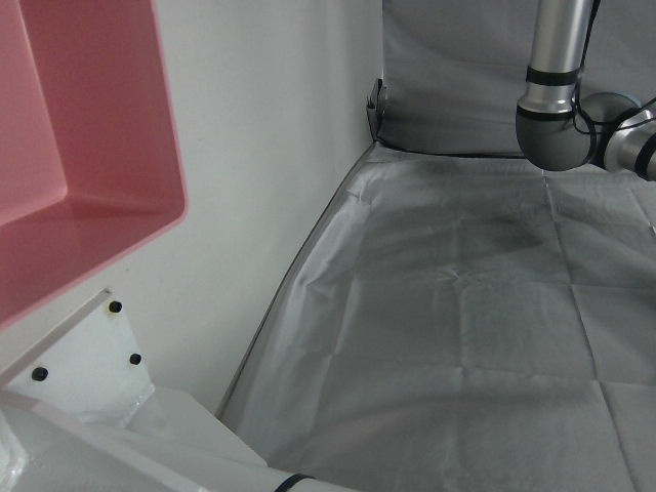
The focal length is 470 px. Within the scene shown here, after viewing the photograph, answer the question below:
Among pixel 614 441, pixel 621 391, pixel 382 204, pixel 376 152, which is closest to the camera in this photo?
pixel 614 441

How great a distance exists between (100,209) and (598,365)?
677mm

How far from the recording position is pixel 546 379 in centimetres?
66.3

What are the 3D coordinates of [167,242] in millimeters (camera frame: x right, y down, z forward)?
(-170, -4, 494)

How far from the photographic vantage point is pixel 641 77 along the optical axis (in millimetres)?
1123

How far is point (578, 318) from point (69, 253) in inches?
29.16

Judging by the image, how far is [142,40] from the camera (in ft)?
0.975

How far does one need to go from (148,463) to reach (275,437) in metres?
0.316

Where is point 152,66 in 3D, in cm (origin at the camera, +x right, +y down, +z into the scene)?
(-11.4, -11.5, 30.2)

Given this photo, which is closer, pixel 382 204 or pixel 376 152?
pixel 382 204

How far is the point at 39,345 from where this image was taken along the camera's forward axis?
362 millimetres

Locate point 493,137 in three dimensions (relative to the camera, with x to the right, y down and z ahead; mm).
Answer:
(446, -295, 1289)

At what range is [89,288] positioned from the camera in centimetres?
40.3

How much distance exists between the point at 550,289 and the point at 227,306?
55.2 cm

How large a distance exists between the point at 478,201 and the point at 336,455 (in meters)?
0.695

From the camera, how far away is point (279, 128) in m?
0.725

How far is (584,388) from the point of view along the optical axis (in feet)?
2.124

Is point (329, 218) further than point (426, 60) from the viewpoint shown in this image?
No

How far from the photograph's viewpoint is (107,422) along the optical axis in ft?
1.417

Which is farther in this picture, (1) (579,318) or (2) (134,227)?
(1) (579,318)

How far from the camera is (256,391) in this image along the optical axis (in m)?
0.661

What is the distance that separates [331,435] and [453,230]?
532 mm

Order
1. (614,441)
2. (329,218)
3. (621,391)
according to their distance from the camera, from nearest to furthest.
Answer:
(614,441) < (621,391) < (329,218)
